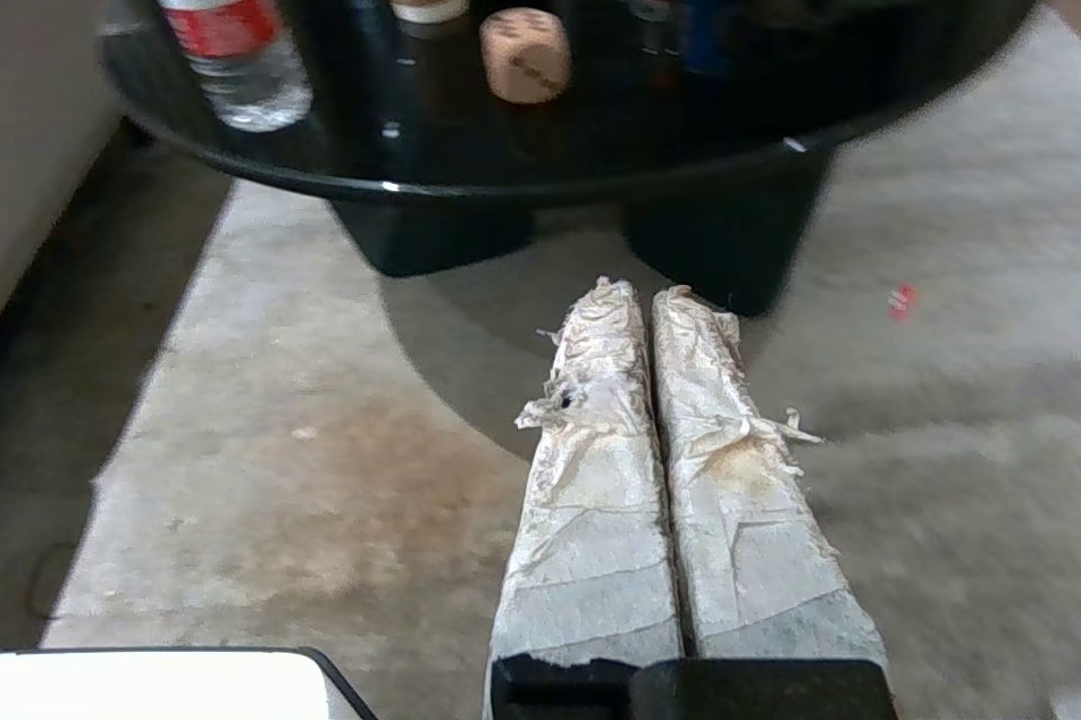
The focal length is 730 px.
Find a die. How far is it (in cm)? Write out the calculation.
Position in the image: (527, 52)
Edges: (519, 6), (533, 104)
Size in pixels = √((533 − 519)² + (104 − 6)²) = 99 px
Physical size ≈ 6.9 cm
Depth = focal length × physical size / size in pixels = 730 × 6.9 / 99 = 50.9 cm
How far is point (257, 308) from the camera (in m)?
1.04
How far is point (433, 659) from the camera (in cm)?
70.9
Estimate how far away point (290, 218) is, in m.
1.17
